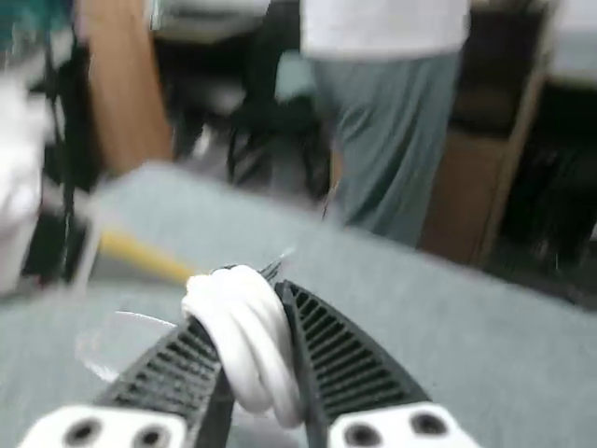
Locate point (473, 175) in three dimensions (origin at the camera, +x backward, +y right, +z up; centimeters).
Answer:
(-113.7, 48.2, 11.7)

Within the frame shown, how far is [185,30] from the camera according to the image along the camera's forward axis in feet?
5.639

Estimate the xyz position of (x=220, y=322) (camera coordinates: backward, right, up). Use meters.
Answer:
(-0.104, -0.018, -0.025)

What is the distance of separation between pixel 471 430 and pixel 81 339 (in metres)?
0.415

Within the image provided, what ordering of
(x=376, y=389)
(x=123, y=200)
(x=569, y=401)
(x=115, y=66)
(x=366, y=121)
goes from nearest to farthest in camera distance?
1. (x=376, y=389)
2. (x=569, y=401)
3. (x=123, y=200)
4. (x=366, y=121)
5. (x=115, y=66)

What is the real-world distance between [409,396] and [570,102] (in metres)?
1.417

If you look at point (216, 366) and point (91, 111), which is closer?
point (216, 366)

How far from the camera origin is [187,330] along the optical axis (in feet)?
0.339

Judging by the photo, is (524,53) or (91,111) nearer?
(524,53)

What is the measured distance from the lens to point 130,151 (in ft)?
6.029

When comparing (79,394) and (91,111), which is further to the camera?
(91,111)

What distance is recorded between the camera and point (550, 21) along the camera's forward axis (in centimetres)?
104.2

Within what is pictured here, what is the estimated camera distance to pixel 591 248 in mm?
1440

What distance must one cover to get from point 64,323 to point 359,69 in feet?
2.082

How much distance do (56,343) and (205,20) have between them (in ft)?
5.442

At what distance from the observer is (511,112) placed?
1.203 m

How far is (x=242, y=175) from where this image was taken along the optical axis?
6.383ft

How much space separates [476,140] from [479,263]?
16.12 inches

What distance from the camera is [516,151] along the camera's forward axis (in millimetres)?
1095

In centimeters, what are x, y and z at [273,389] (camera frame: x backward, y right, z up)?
(-10.2, -0.5, -4.1)

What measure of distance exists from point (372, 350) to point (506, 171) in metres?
1.158

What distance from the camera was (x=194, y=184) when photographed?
737mm

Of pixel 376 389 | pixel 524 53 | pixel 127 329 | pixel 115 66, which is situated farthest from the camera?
pixel 115 66
